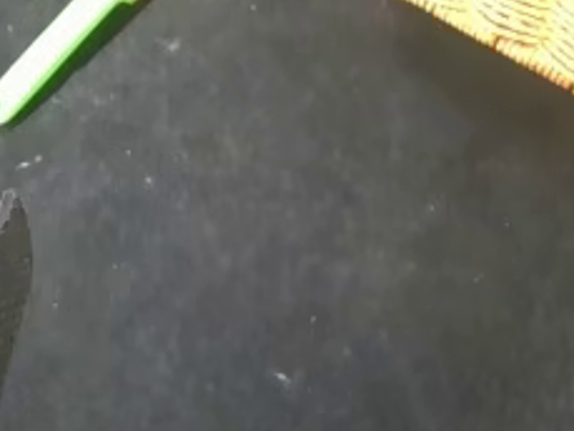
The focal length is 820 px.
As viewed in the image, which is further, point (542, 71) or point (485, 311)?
point (542, 71)

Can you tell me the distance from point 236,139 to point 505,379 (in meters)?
0.130

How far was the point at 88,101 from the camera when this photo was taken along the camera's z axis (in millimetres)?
326

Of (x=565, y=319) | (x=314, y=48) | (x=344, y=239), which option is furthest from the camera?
(x=314, y=48)

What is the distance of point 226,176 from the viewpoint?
0.998 feet

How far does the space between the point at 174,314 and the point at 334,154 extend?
8.2cm

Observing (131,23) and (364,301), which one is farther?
(131,23)

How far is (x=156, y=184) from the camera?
308mm

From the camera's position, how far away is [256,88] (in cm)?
31.6

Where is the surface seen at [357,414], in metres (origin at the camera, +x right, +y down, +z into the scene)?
(0.023, 0.066, 0.265)

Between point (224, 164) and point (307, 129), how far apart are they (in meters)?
0.033

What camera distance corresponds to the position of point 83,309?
0.294 m

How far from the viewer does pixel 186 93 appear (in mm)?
321

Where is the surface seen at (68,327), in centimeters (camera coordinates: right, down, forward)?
(-7.9, 4.1, 29.2)

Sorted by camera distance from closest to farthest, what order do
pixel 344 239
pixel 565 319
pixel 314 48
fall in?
pixel 565 319
pixel 344 239
pixel 314 48

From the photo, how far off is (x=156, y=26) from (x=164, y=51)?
0.042ft

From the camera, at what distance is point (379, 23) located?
31.9 centimetres

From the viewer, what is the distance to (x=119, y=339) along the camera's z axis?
28.7cm

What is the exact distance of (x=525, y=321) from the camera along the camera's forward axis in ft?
0.877

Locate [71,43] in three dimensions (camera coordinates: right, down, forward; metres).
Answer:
(-0.086, -0.068, 0.329)

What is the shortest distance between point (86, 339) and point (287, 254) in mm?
78

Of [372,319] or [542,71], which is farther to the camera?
[542,71]

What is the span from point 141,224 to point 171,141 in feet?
0.114
